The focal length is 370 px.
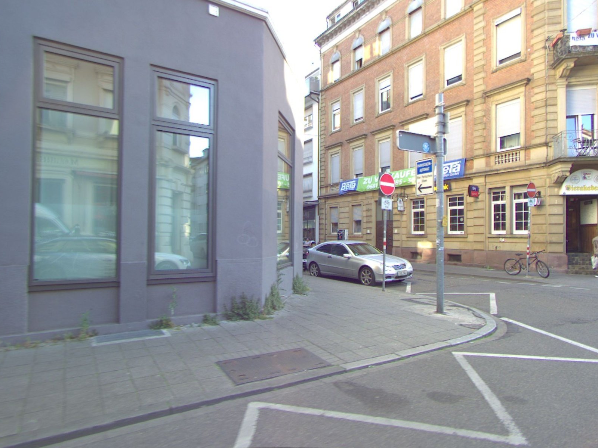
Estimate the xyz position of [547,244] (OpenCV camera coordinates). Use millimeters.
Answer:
(10407, 835, 15800)

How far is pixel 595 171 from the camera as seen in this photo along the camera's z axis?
1538 centimetres

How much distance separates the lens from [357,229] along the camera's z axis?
26.0m

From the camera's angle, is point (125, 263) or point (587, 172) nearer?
point (125, 263)

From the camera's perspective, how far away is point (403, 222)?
22352 millimetres

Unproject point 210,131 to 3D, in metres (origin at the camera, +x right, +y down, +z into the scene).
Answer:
(-1.45, -1.46, 6.00)

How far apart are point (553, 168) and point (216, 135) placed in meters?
15.1

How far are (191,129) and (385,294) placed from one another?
598 centimetres

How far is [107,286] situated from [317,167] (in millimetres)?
25212

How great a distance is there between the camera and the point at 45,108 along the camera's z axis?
5015mm

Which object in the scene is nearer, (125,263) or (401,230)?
(125,263)

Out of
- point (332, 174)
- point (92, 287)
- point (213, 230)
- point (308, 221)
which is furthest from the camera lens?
point (308, 221)

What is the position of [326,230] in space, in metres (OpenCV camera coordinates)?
(2.11, 0.45, 28.63)

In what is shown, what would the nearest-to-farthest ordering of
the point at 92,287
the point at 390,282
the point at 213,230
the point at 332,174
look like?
the point at 92,287 < the point at 213,230 < the point at 390,282 < the point at 332,174

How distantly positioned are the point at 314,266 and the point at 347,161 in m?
14.1

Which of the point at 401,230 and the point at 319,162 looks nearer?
the point at 401,230

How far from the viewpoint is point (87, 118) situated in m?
5.41

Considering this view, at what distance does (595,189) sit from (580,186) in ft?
1.85

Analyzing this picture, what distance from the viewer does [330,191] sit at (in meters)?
28.1

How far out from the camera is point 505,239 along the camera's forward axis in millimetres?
17275

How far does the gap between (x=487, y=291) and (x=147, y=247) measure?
346 inches

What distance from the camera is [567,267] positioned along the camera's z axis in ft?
50.7

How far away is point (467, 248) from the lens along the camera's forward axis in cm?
1883
